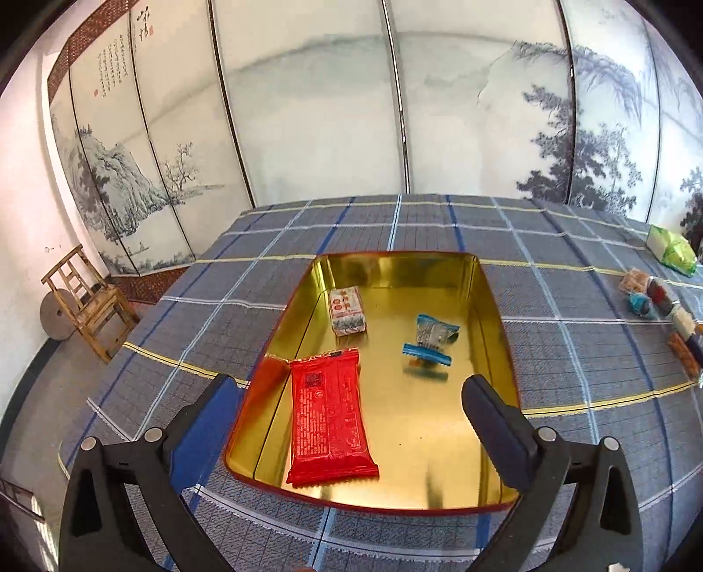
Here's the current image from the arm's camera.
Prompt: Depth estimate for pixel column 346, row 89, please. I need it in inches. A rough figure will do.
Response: About 21 inches from the camera.

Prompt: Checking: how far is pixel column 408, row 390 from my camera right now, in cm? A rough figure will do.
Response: 21 centimetres or so.

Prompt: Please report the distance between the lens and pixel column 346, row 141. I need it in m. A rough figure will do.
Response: Somewhere near 0.65 metres.

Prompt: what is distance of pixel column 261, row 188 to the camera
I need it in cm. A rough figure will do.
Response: Roughly 78 centimetres.

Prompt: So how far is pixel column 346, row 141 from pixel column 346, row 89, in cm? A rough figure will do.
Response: It's about 15 centimetres.

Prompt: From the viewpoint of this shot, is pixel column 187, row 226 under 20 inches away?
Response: nope

